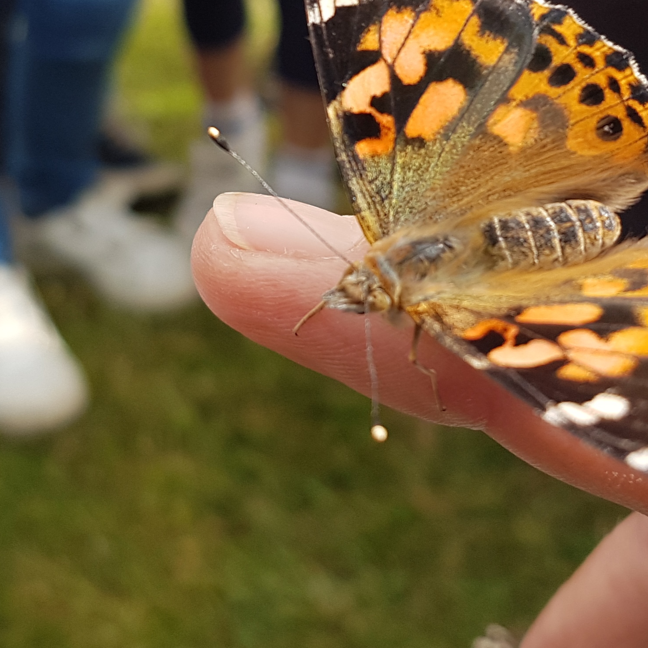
Question: Tell me the distance from the viewpoint to the shoe near (112,251).
Answer: 132 centimeters.

Question: Can you tell me which is farther away, point (609,347) or point (114,345)?
Answer: Point (114,345).

Question: Could you check if point (461,388) is closer to the camera than 30 centimeters?
Answer: No.

Question: I want to know how far point (556,363) is from the camera.
Answer: 58 centimeters.

